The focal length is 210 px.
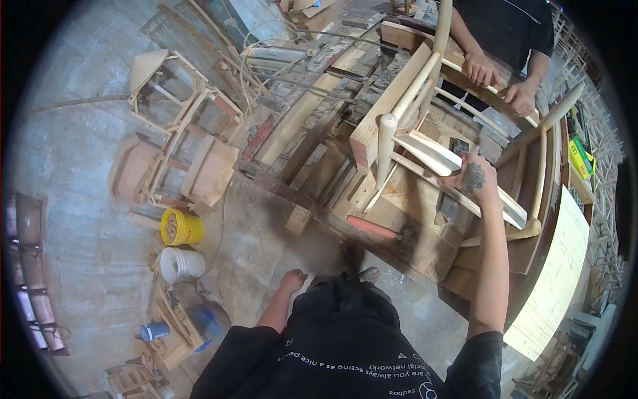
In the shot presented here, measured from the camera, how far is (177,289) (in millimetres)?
1406

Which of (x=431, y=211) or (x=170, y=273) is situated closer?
(x=431, y=211)

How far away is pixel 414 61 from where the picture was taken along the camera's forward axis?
1.403 ft

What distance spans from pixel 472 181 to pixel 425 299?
1.177 m

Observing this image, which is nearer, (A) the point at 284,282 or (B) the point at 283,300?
(B) the point at 283,300

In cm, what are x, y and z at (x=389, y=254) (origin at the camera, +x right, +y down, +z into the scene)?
(29.1, 18.8, 79.9)

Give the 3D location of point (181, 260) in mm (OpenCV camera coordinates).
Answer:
(-1119, 420, 1355)

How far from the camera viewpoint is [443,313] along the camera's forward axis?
1.085m

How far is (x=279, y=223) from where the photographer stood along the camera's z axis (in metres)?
1.568

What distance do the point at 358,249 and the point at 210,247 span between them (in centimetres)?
134.6

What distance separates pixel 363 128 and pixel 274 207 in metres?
1.267

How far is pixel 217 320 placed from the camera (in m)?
1.232

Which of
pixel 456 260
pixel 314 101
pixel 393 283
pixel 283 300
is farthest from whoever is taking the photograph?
pixel 393 283

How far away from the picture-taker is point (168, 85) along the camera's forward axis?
3.536 ft

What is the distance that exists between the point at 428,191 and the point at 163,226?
6.355ft

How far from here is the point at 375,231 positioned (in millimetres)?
810

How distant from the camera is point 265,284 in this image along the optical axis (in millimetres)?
1476

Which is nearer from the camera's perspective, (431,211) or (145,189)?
(431,211)

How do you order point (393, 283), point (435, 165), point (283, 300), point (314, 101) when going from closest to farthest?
point (435, 165) < point (283, 300) < point (314, 101) < point (393, 283)

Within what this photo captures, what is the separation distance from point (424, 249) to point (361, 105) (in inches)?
24.31

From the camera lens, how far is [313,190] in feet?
3.009

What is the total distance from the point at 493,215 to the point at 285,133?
0.588 m

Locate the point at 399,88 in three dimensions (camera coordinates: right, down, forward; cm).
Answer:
(20.4, -30.6, 42.3)
